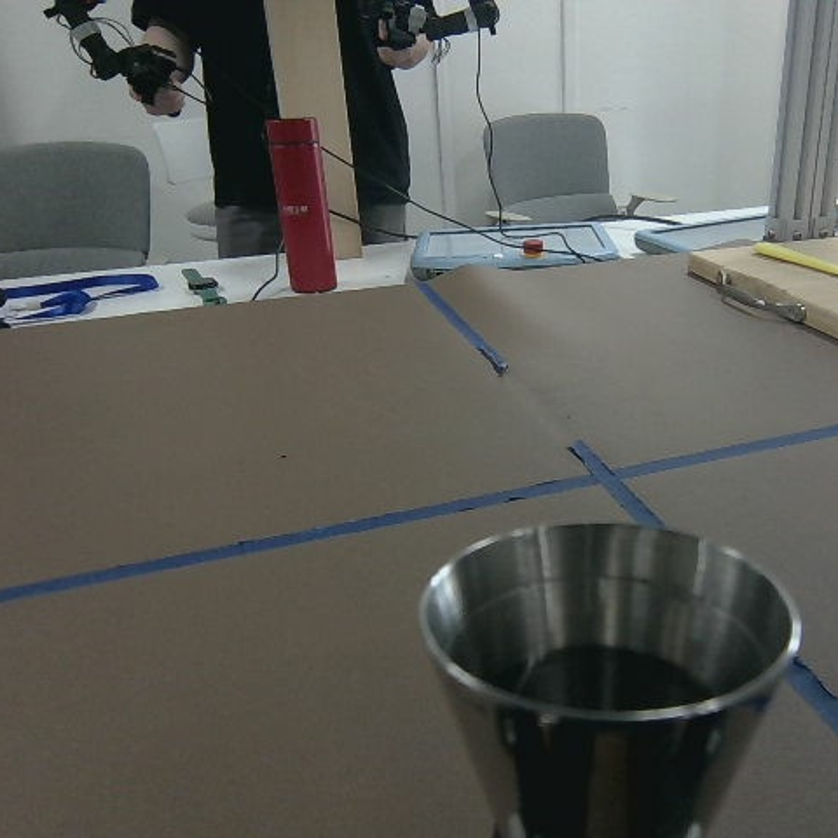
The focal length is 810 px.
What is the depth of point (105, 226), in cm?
195.8
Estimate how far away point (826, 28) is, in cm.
73.7
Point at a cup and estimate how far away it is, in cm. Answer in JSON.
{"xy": [613, 659], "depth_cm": 19.2}
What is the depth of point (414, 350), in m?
0.570
